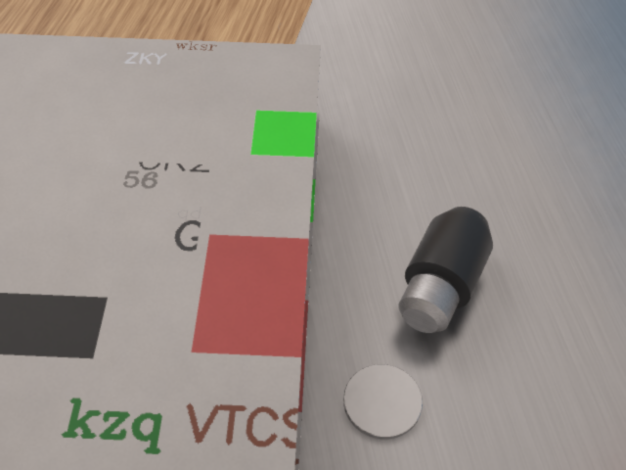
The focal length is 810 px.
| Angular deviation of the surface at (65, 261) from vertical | 90° |
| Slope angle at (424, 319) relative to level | 90° |
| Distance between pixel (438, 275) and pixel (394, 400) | 1.6 inches |
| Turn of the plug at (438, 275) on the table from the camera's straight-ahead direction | 26° |
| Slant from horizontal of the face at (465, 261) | 32° |
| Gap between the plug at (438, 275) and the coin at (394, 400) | 0.5 inches |
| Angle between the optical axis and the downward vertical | 37° |
